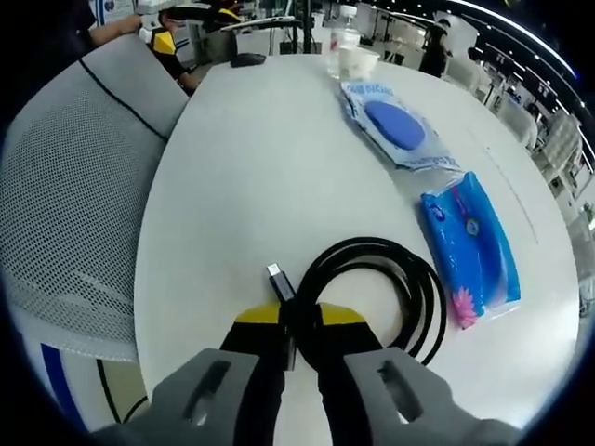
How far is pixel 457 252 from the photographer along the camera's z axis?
4.99 inches

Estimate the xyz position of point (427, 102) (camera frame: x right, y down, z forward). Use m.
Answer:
(0.291, -0.268, 0.323)

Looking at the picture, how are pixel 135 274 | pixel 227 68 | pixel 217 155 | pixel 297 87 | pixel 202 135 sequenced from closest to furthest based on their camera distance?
1. pixel 135 274
2. pixel 217 155
3. pixel 202 135
4. pixel 297 87
5. pixel 227 68

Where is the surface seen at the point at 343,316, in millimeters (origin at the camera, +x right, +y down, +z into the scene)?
(22, 49, 88)

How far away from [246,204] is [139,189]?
0.147 metres

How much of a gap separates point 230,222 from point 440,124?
1.259 ft

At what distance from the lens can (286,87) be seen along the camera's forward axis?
0.295m

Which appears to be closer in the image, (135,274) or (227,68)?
(135,274)

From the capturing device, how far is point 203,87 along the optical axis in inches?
12.61

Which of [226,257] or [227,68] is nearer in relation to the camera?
[226,257]

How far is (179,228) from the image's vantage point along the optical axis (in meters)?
0.147

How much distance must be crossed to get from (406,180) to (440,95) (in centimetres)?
49.9

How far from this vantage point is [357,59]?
0.237 meters

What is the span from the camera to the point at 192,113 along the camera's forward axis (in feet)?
0.829

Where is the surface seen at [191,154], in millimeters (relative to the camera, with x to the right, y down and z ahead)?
(-127, -75, 197)

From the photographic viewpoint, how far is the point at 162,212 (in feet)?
0.508

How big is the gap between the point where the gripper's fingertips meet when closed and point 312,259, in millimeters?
28

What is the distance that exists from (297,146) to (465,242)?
0.196 meters

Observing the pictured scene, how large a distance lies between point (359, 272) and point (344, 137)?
0.159 metres

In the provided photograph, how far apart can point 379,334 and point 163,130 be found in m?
0.363

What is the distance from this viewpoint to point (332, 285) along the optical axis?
0.128 meters

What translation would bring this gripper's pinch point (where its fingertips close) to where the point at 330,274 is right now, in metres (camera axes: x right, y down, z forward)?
(0.009, -0.018, 0.001)

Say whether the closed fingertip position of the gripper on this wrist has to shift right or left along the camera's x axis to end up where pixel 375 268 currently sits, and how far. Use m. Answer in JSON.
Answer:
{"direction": "right", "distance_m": 0.043}

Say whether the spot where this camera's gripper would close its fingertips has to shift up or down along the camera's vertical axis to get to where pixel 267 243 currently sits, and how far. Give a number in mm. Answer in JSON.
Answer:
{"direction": "up", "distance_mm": 37}

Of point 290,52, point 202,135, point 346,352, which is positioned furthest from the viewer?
point 290,52

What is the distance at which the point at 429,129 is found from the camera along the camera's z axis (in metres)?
0.219

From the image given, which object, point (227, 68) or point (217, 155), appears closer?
point (217, 155)
